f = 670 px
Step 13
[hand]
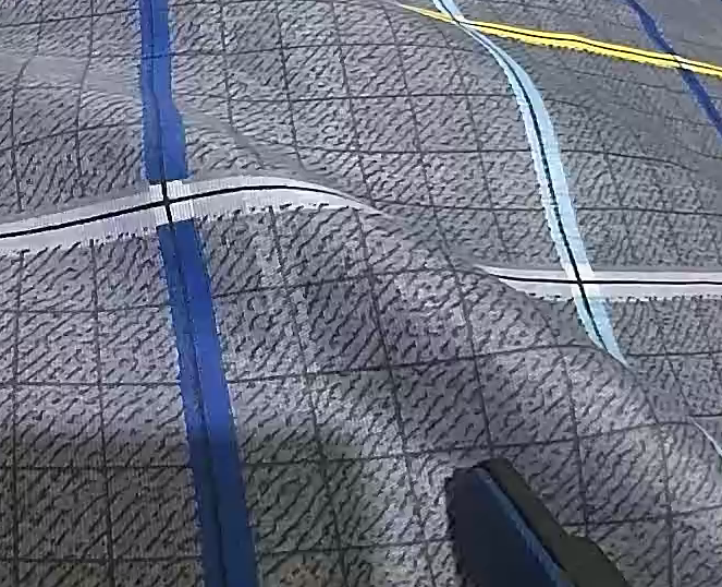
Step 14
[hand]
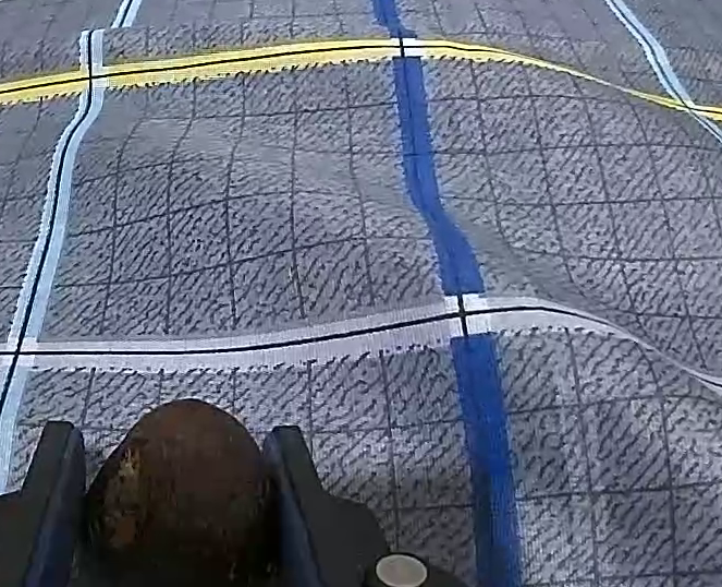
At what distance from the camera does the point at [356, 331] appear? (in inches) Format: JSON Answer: {"estimate_in": 5.5}
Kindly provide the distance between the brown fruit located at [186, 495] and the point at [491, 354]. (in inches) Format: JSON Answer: {"estimate_in": 2.5}
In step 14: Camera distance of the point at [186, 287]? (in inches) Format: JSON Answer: {"estimate_in": 6.0}
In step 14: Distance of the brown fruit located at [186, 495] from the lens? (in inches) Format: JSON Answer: {"estimate_in": 3.8}
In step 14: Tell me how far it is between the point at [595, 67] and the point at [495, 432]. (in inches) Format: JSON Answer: {"estimate_in": 6.0}
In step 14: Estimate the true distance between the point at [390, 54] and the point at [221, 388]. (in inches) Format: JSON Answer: {"estimate_in": 4.5}
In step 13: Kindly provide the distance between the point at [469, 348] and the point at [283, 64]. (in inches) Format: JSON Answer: {"estimate_in": 4.0}
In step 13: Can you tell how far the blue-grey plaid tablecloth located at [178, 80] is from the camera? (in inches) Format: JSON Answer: {"estimate_in": 6.7}
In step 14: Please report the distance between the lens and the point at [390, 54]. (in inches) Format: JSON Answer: {"estimate_in": 7.7}
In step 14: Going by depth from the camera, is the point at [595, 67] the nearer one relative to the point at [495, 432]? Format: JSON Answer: {"estimate": false}
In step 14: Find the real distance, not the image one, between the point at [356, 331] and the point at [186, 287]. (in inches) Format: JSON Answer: {"estimate_in": 1.7}
